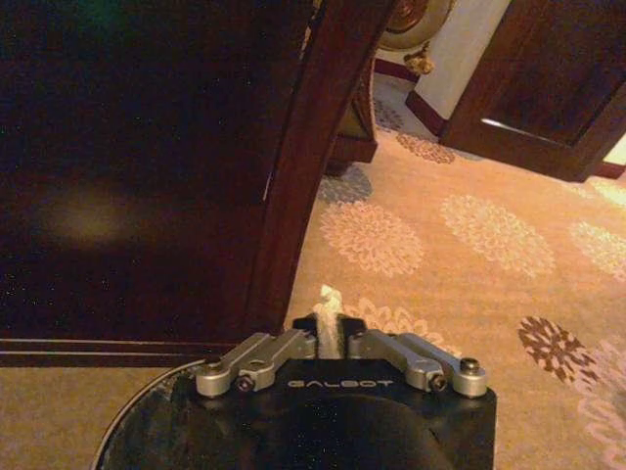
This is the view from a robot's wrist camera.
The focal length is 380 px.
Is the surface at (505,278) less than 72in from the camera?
yes
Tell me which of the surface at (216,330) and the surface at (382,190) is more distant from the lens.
the surface at (382,190)
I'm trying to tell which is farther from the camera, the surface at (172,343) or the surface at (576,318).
the surface at (576,318)
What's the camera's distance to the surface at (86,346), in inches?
around 24.6in
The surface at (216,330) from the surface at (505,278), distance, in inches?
around 34.5in
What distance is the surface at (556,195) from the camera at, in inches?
around 69.8in
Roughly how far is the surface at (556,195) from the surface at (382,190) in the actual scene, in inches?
around 39.1in
